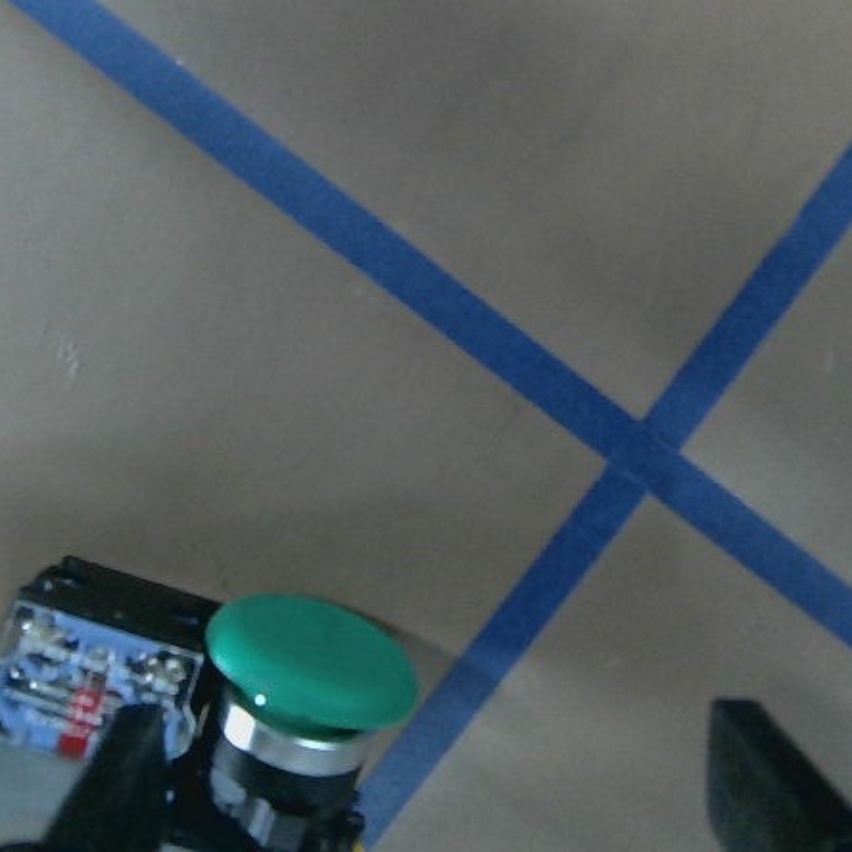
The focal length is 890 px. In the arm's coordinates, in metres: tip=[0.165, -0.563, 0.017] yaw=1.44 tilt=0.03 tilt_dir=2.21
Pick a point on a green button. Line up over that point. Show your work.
Green button: pixel (309, 670)
Spot straight below the gripper: (431, 676)
Gap right in the image: about -0.022 m
Gap up in the image: about 0.015 m
Image right, in the arm's axes = (cos(yaw), sin(yaw)) = (cos(1.44), sin(1.44)) = (0.130, 0.991)
Image up, in the arm's axes = (-sin(yaw), cos(yaw)) = (-0.991, 0.130)
Move = gap right * image right + gap up * image up = -0.022 * (0.130, 0.991) + 0.015 * (-0.991, 0.130) = (-0.018, -0.020) m
New position = tip + move = (0.165, -0.563) + (-0.018, -0.020) = (0.147, -0.583) m
Length of the move = sqrt((-0.018)^2 + (-0.020)^2) = 0.027 m
Lined up before moving (within 0.02 m)? 0.027 >= 0.02, so no
